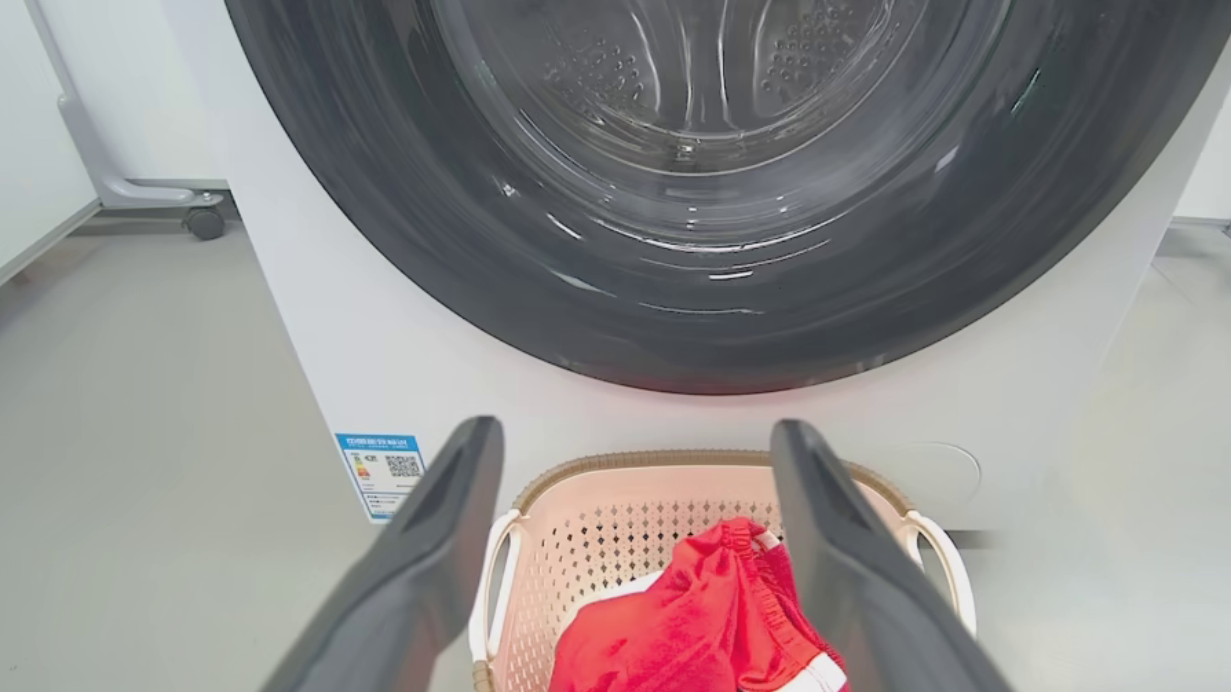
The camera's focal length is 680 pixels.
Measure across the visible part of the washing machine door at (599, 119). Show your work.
Actual span ~ 44.6 cm
Endpoints: (280, 119), (1180, 119)
Apparent span = 1180 - 280 = 900 px
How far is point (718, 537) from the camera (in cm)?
45.3
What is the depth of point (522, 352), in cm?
47.8
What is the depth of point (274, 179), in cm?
40.8
